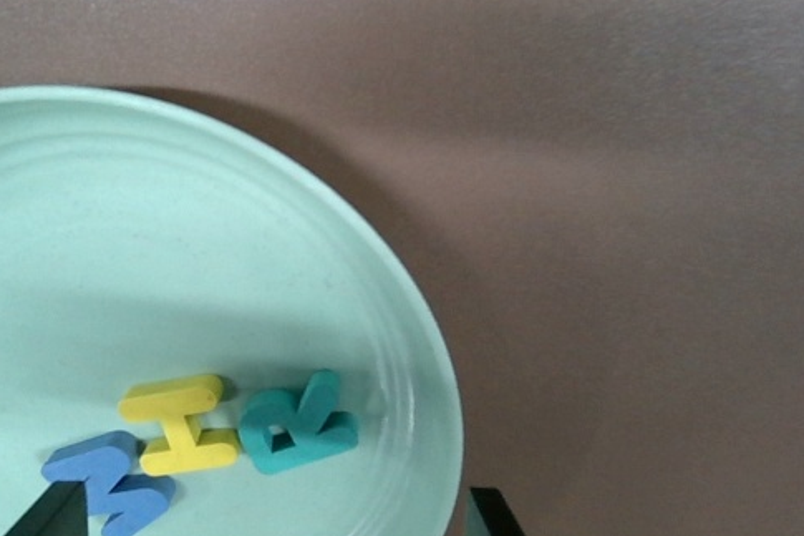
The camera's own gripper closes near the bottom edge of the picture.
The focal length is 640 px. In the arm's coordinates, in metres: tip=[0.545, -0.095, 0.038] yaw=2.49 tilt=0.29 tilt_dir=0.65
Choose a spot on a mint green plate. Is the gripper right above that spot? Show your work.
Mint green plate: at (24, 253)
Going straight down, the gripper lands at: (292, 444)
Error right in the image ≈ -0.079 m
Error up in the image ≈ 0.057 m
Image right, in the arm's axes = (cos(yaw), sin(yaw)) = (cos(2.49), sin(2.49)) = (-0.795, 0.606)
Image up, in the arm's axes = (-sin(yaw), cos(yaw)) = (-0.606, -0.795)
Move = error right × image right + error up × image up = -0.079 × (-0.795, 0.606) + 0.057 × (-0.606, -0.795) = (0.028, -0.093) m
Target = tip + move = (0.545, -0.095) + (0.028, -0.093) = (0.573, -0.188) m
Length of the move = √(0.028² + (-0.093)²) = 0.097 m
Lined up (within 0.02 m)? 0.097 ≥ 0.02, so no
